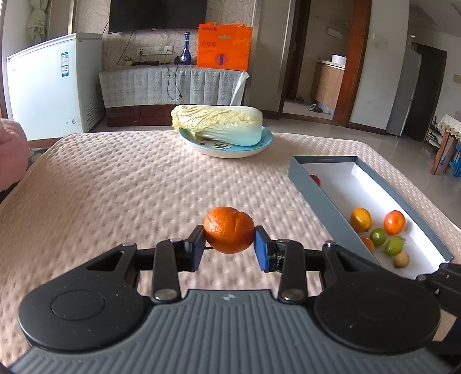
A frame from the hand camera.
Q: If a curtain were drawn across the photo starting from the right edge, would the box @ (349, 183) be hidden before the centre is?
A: Yes
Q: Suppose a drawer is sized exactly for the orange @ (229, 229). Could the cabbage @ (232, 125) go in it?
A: No
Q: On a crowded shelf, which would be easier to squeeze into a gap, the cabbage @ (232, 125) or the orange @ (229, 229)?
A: The orange
